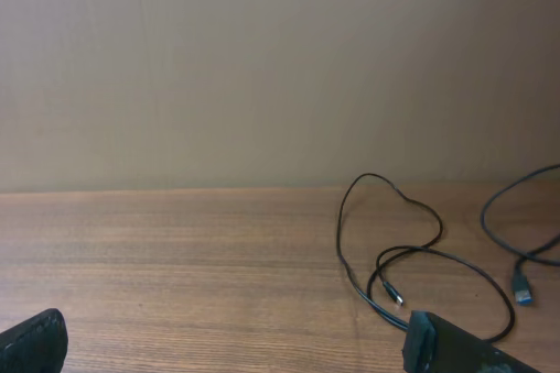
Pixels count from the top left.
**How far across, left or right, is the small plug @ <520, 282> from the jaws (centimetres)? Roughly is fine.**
Right by 28 cm.

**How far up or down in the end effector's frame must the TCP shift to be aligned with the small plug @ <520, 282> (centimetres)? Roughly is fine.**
Down by 16 cm.

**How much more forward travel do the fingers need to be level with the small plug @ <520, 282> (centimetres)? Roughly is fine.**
22 cm.

